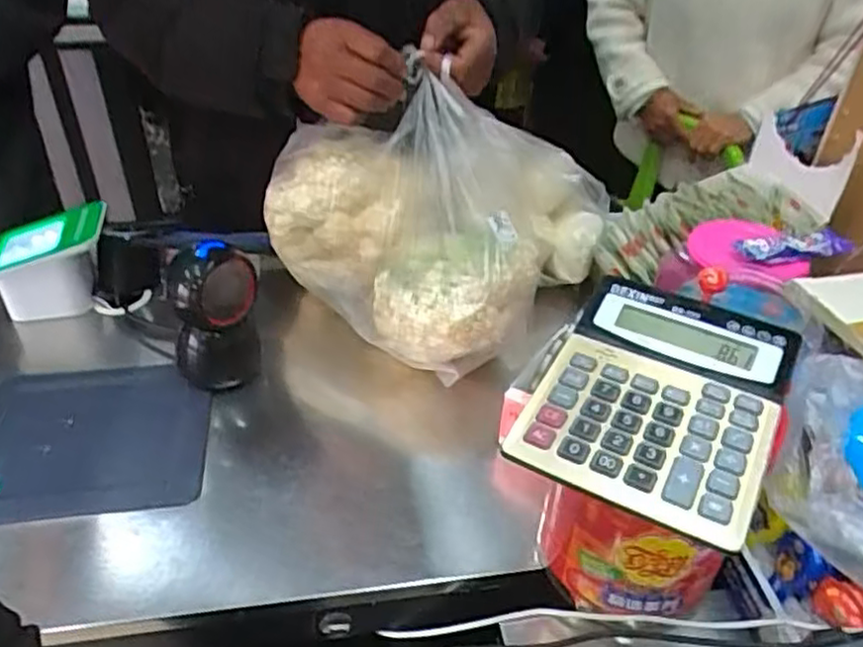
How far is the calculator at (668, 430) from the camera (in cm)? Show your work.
Edge pixels: (540, 372), (773, 450)
Real size ≈ 16.3 cm
Size in the image = sqrt((773 - 540)^2 + (450 - 372)^2) = 246 px
Focal length ≈ 700 px
Depth = focal length * real size / size in the image = 700 * 16.3 / 246 = 46.4 cm
